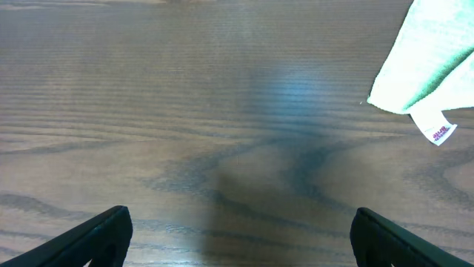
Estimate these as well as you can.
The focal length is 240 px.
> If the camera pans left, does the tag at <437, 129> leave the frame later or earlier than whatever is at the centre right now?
Earlier.
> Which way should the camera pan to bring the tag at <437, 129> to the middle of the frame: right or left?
Right.
